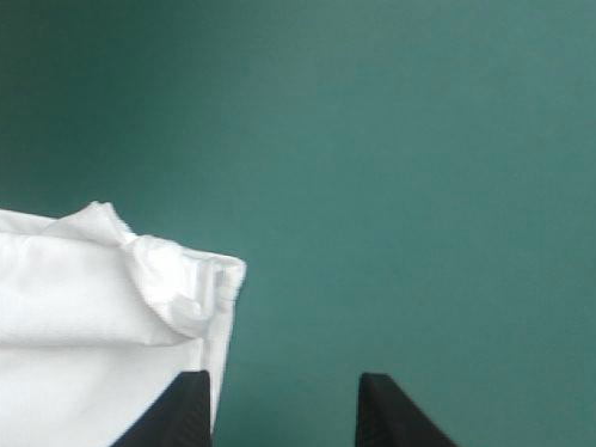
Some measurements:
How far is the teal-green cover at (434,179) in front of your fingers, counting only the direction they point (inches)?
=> Approximately 9.9 in.
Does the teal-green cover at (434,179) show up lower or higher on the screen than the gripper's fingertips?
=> In the camera image, the teal-green cover at (434,179) appears higher than the gripper's fingertips.
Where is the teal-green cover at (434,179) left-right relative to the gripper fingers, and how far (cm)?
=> From here, 9.4 cm to the right.
